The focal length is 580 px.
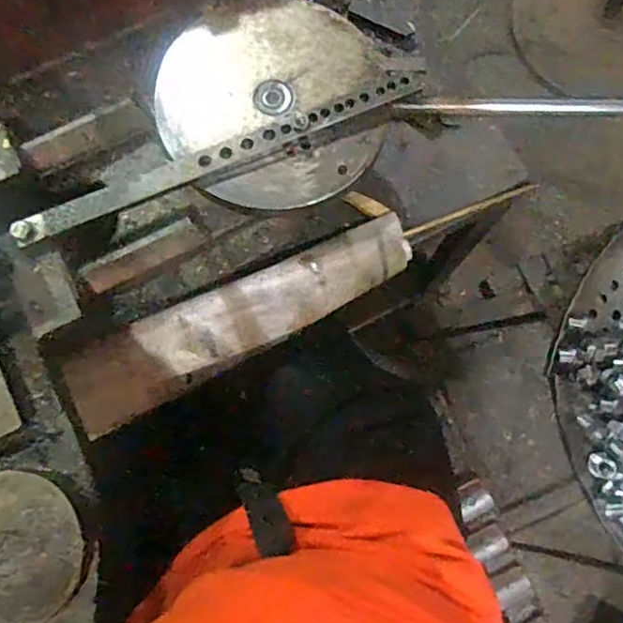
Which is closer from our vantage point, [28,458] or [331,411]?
[28,458]

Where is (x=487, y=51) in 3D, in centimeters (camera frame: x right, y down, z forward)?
(47.6, -70.4, 151.3)

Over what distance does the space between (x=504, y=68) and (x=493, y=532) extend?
1.294 metres

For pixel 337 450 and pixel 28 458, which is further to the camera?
pixel 337 450

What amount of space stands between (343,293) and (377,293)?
0.059 meters

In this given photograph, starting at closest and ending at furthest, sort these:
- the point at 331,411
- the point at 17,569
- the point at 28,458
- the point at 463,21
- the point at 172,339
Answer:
the point at 17,569
the point at 28,458
the point at 172,339
the point at 331,411
the point at 463,21

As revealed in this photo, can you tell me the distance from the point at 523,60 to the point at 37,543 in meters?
1.576

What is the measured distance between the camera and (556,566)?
1.221 metres

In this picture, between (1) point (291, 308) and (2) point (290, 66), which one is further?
(1) point (291, 308)

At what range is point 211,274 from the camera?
0.603 meters

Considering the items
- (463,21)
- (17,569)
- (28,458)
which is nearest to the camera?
(17,569)

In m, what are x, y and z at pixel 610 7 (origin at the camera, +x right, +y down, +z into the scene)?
(0.740, -0.755, 1.365)

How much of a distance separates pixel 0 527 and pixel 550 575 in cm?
115.8

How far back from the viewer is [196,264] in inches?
23.53

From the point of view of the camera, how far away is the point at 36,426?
0.430 metres

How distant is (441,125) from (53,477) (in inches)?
19.26

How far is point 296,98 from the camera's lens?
47.5 centimetres

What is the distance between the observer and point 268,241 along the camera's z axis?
60.1 cm

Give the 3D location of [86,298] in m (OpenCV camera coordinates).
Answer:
(-0.173, -0.011, 0.460)

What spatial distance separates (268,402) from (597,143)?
4.027ft

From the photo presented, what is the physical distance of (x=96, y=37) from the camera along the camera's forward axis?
24.35 inches

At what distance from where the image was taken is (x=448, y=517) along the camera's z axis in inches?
21.92

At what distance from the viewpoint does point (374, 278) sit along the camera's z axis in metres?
0.583
